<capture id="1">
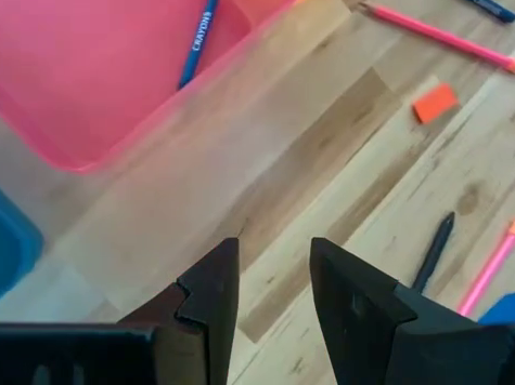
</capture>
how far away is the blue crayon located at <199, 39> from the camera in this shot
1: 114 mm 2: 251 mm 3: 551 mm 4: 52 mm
2
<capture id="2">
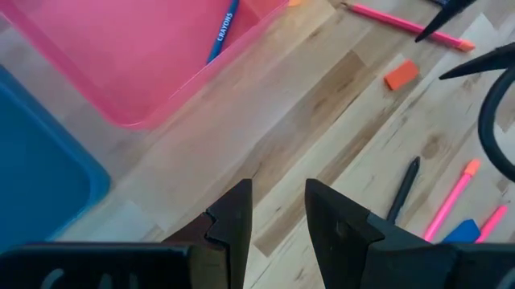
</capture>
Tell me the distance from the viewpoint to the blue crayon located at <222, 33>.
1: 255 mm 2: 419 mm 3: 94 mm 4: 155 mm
1
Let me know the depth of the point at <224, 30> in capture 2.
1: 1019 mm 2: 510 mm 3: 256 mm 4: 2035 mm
3
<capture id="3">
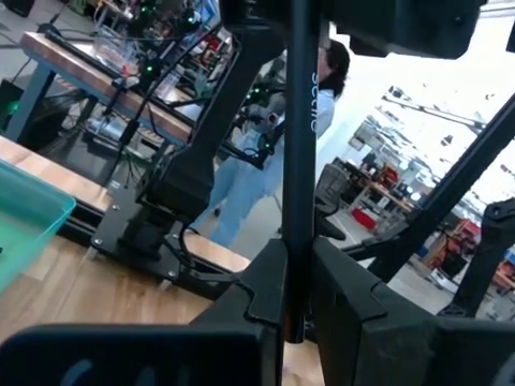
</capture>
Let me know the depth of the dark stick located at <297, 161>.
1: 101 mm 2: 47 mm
1
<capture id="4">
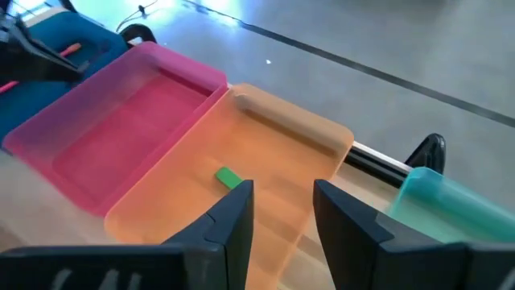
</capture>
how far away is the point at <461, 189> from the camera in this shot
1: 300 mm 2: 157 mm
1
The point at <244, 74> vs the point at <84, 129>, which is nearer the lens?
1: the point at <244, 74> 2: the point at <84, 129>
2
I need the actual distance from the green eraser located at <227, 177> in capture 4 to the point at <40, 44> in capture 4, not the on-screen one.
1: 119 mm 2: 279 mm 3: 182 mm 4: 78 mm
2
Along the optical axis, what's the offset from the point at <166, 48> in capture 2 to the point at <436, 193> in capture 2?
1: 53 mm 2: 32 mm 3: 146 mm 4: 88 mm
1
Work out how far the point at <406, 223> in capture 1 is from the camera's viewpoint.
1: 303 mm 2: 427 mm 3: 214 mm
1
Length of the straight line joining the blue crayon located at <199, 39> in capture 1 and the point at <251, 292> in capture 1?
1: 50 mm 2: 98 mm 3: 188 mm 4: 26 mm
3
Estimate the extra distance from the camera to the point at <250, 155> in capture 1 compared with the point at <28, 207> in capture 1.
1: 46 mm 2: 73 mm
1
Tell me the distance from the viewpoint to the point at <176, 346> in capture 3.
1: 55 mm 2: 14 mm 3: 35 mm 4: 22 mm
3
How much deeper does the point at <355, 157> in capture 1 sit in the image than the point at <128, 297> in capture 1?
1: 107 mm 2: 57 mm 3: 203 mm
2
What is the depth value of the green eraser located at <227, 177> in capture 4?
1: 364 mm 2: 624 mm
1
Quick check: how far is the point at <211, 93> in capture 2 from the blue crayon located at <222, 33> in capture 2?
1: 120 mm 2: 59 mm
2
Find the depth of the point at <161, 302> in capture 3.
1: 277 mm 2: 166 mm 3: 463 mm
3
